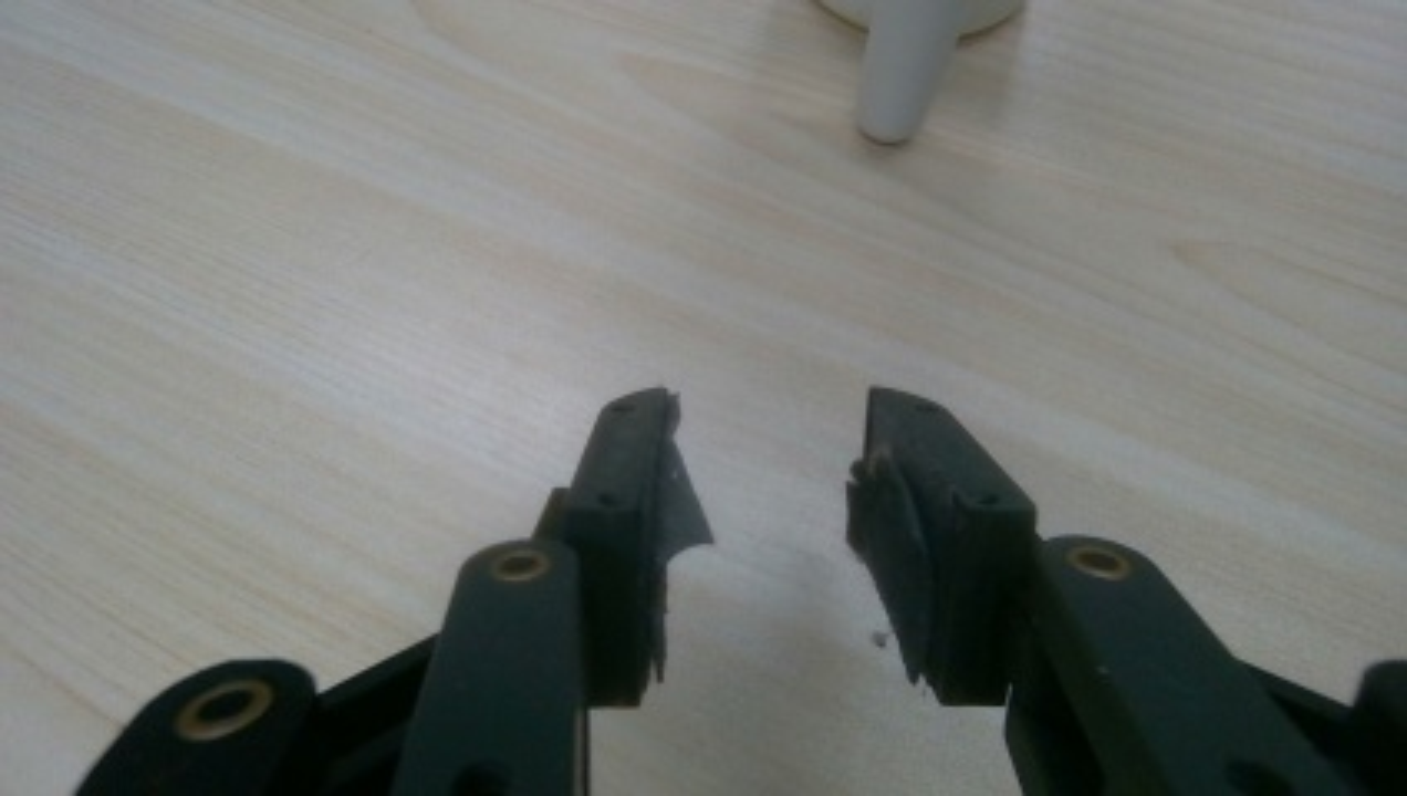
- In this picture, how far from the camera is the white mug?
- The depth is 15.4 cm.
